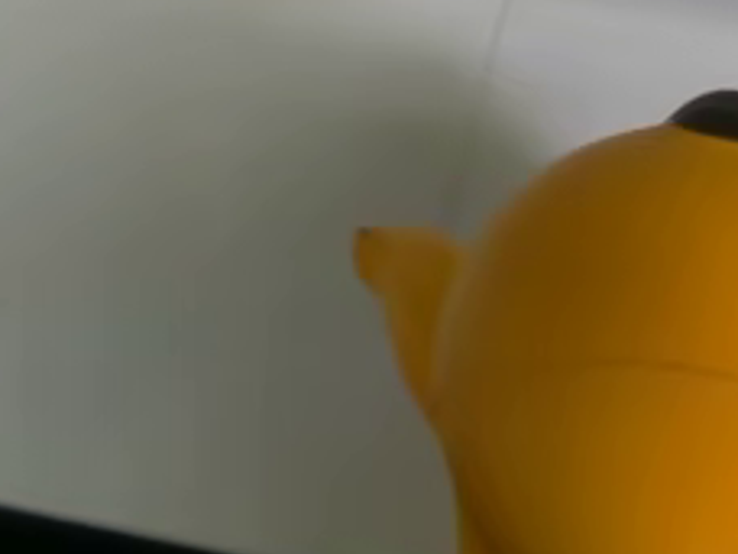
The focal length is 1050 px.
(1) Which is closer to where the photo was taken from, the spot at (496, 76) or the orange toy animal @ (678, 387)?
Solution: The orange toy animal @ (678, 387)
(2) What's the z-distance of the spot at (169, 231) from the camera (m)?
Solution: About 0.230 m
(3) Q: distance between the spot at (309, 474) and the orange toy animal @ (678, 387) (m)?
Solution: About 0.135 m
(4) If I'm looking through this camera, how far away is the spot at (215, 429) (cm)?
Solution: About 21.0 cm
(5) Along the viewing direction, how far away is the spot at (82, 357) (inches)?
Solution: About 8.7 in
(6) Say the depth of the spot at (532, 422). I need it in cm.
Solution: About 7.9 cm
